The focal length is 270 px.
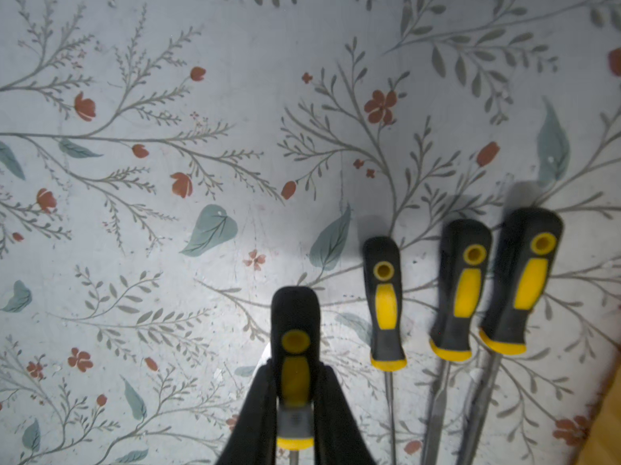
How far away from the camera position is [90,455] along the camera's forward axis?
182 mm

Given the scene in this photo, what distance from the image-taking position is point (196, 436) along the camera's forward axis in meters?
0.169

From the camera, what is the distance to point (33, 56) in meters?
0.117

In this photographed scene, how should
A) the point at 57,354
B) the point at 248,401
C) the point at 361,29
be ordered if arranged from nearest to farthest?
the point at 248,401 → the point at 361,29 → the point at 57,354

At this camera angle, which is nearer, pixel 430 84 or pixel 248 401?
pixel 248 401

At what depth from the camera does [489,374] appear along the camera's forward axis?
0.135 m

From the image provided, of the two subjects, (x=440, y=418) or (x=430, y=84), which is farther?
(x=440, y=418)

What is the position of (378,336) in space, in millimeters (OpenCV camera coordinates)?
(32, 45, 128)

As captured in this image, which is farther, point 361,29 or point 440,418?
point 440,418

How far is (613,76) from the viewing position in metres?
0.105

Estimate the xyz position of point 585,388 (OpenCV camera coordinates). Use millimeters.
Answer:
(135, 71, 140)

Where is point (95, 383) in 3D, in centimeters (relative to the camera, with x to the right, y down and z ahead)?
(-13.7, 8.9, 16.5)

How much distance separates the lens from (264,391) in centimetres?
7.2

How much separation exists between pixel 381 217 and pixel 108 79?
139 mm

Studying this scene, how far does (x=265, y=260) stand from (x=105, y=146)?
94 millimetres

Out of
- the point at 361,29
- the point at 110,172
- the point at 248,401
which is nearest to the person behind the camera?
the point at 248,401

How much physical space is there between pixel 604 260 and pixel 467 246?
67 millimetres

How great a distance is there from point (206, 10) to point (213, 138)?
0.048 metres

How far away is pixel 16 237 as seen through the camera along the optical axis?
0.142 metres

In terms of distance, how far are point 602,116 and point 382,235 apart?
0.305ft

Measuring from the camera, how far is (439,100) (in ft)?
0.364

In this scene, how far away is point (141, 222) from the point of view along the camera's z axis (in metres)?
0.134

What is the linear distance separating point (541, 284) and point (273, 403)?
0.371 ft
